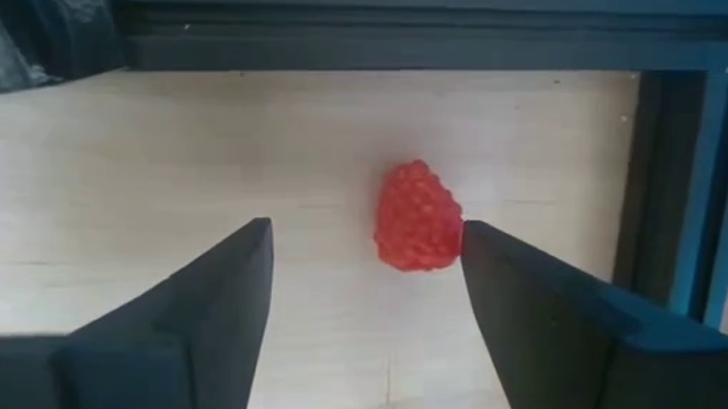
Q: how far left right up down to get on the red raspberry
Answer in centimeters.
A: 1.1 cm right and 0.5 cm up.
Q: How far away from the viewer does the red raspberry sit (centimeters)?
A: Around 11.7 cm.
